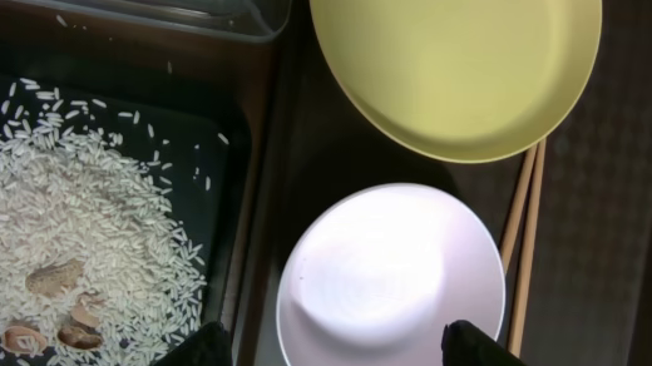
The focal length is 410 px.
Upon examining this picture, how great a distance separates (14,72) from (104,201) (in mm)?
74

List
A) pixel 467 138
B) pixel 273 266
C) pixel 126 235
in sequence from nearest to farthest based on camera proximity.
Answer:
pixel 126 235, pixel 273 266, pixel 467 138

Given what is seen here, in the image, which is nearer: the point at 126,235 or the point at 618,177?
the point at 126,235

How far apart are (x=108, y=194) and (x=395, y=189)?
0.465ft

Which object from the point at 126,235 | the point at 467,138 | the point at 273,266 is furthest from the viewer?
the point at 467,138

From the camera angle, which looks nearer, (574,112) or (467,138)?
(467,138)

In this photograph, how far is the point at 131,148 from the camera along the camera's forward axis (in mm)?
210

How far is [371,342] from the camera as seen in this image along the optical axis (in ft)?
0.791

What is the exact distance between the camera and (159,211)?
0.699 feet

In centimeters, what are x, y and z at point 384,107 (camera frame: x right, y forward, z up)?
(3.4, 24.0, 4.4)

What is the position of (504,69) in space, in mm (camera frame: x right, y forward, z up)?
(113, 257, 72)

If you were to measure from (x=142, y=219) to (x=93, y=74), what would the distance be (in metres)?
0.076

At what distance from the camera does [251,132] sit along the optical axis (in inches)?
8.85

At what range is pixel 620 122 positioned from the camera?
0.283 m

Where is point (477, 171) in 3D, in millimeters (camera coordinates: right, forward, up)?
(96, 258, 7)

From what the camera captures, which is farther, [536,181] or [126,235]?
[536,181]

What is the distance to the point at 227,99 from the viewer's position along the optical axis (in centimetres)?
22.2

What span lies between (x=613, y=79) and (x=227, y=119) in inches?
10.39

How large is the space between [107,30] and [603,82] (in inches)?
12.24

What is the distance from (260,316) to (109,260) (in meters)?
0.083

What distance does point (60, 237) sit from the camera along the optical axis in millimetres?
195

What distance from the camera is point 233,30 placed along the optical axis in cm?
21.7

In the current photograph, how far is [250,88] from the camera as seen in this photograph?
8.83 inches
